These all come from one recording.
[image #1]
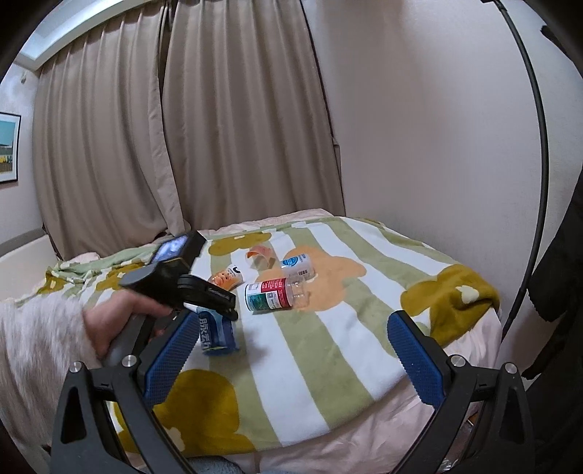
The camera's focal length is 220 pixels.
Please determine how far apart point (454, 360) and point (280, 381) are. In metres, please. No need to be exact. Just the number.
0.27
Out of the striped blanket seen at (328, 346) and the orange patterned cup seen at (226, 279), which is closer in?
striped blanket
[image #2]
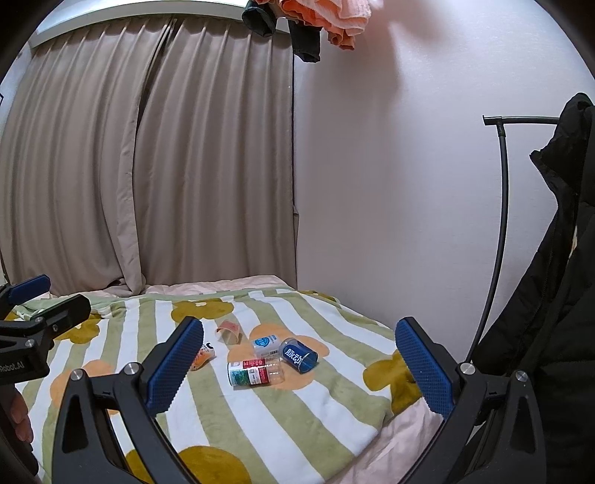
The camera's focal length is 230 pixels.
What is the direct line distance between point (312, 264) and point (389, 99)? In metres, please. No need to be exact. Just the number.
0.94
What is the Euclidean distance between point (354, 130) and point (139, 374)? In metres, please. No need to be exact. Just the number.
1.12
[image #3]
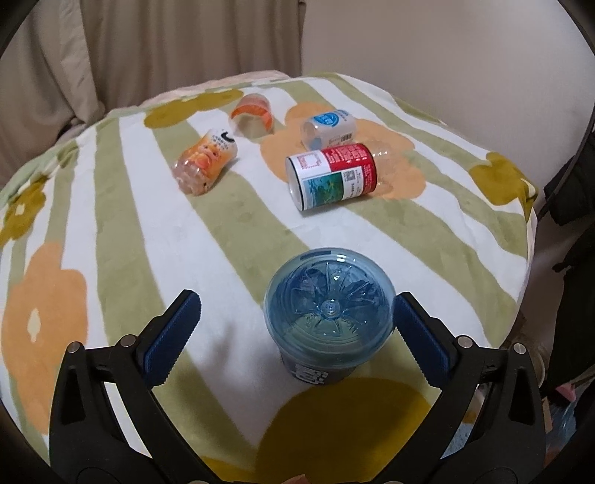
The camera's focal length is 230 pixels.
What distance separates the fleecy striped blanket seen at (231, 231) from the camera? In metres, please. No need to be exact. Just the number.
0.23
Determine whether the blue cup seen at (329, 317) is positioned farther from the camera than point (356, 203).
no
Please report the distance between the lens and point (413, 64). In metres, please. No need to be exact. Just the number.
0.54
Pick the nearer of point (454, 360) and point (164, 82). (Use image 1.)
point (454, 360)
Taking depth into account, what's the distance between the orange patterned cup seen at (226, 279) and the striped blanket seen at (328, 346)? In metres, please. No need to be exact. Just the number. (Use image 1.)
0.33
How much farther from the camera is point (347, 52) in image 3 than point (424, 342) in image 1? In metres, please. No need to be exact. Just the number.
0.62
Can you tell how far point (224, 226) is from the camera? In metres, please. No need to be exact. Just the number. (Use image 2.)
1.27
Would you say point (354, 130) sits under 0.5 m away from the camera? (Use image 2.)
no
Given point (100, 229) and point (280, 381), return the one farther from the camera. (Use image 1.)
point (100, 229)
